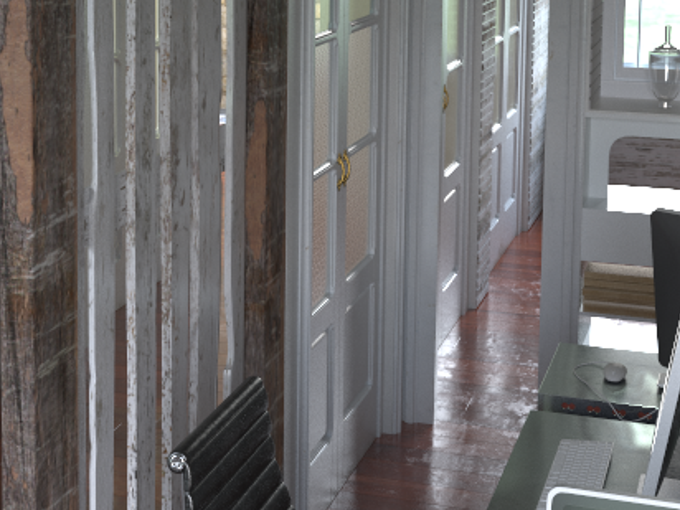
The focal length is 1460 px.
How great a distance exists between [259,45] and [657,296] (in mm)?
1171

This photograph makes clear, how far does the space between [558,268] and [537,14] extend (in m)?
3.27

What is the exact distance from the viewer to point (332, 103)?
15.0ft

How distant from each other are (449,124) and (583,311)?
4.48ft

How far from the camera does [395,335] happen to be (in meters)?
5.39

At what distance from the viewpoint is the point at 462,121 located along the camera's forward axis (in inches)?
260

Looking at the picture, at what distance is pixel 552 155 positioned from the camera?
5216 millimetres

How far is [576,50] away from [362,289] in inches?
43.8

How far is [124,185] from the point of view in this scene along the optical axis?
122 inches

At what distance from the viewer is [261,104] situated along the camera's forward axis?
3.76m

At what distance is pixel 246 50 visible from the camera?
3733mm

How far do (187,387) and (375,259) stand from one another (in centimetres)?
180

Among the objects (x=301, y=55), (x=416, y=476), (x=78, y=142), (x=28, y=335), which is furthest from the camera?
(x=416, y=476)

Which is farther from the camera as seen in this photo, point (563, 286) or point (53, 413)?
point (563, 286)

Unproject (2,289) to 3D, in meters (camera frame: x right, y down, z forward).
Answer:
(-0.60, 0.06, 2.62)

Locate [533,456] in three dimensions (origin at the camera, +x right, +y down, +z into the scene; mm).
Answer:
(429, 440, 3400)

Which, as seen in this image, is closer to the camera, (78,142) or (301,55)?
(78,142)

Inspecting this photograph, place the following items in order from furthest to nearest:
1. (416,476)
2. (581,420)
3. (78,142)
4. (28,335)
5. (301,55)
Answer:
(416,476) → (301,55) → (581,420) → (78,142) → (28,335)

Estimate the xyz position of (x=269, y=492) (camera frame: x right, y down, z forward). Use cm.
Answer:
(-14, 46, 298)

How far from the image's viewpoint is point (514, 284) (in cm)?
741

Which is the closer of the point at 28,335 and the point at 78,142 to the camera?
the point at 28,335

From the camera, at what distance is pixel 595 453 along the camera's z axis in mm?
3400

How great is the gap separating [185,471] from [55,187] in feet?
1.80
